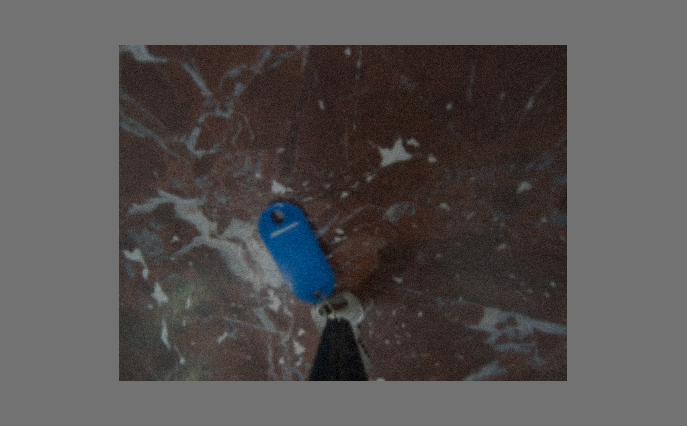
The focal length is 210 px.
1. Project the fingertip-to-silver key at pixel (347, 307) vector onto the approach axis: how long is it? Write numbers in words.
One centimetre
